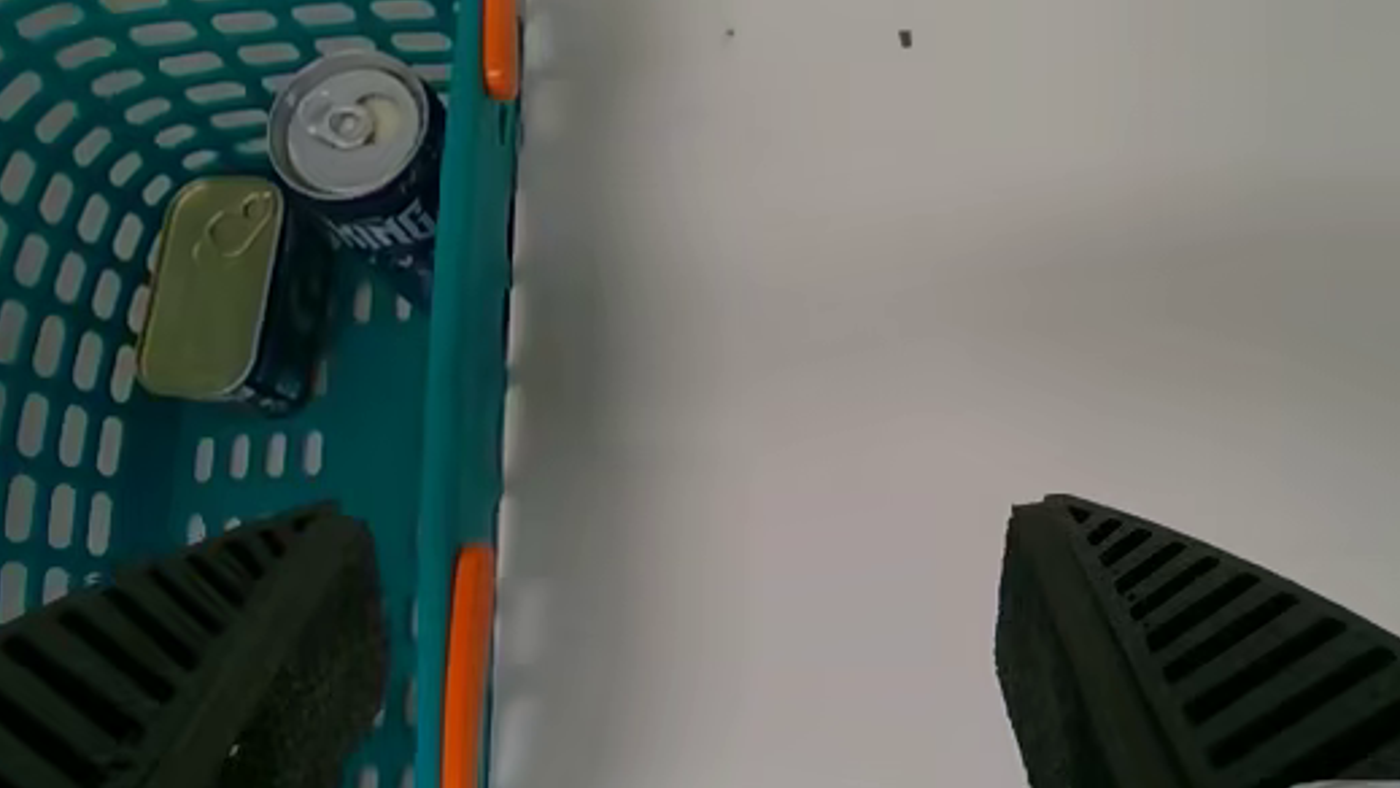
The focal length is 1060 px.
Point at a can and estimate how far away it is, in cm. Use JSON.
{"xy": [238, 314], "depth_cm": 44.3}
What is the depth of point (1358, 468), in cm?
29.4
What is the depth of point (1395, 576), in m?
0.29
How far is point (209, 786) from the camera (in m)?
0.08
